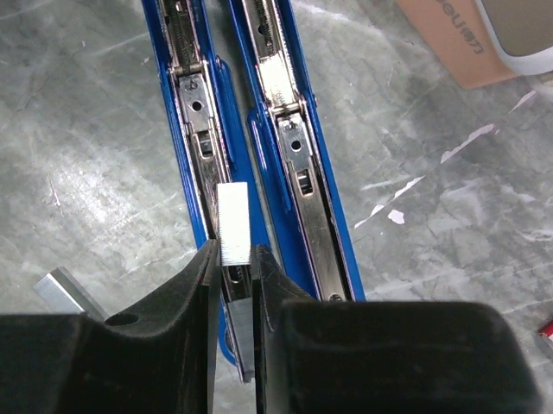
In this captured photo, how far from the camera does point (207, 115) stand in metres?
0.152

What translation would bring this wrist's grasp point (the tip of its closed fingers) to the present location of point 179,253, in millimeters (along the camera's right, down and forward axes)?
(-34, 5, 36)

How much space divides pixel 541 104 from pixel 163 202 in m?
0.189

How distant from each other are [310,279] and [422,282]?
6.6 cm

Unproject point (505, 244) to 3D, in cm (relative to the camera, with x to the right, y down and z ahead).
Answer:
(11.6, 1.9, 19.7)

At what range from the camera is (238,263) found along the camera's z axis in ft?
0.463

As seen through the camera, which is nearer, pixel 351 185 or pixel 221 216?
pixel 221 216

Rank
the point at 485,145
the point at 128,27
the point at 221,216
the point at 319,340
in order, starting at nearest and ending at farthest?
the point at 319,340 < the point at 221,216 < the point at 128,27 < the point at 485,145

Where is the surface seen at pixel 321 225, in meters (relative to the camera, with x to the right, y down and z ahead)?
(0.019, 0.008, 0.162)

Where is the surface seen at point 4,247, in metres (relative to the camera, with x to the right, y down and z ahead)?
(-0.136, 0.020, 0.178)

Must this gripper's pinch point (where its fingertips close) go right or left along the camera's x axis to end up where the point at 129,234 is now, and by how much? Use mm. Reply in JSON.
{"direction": "left", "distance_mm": 58}

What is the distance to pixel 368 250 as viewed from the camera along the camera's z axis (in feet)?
0.630

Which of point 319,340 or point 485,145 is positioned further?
point 485,145

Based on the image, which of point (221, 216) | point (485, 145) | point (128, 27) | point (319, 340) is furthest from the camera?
point (485, 145)

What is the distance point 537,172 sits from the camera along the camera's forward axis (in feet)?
0.632

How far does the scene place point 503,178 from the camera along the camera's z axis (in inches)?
7.55

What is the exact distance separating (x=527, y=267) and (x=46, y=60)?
0.849 ft

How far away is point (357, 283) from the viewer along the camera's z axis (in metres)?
0.182

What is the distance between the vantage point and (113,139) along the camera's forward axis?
17.4 cm

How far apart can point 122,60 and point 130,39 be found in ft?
0.035

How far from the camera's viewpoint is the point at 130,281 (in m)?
0.185

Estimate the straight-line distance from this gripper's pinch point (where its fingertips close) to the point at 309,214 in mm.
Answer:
35

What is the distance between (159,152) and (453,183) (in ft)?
0.475

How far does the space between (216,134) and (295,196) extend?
0.042 m

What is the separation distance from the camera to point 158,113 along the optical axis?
0.572 ft

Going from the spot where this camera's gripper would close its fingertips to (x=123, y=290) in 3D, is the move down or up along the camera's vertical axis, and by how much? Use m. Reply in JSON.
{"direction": "down", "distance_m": 0.024}

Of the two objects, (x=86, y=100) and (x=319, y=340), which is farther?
(x=86, y=100)
